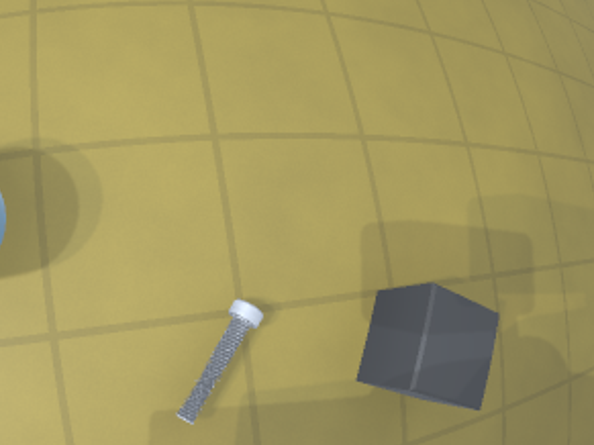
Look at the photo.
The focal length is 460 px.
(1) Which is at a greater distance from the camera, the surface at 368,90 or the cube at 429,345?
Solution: surface at 368,90
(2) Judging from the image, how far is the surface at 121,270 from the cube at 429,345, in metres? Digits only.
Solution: 0.088
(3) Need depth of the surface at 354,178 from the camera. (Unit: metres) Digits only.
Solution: 0.157
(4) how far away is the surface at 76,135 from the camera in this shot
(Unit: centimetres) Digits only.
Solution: 12.2
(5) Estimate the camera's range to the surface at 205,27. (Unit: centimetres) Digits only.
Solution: 14.9
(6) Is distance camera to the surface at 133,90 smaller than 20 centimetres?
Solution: yes
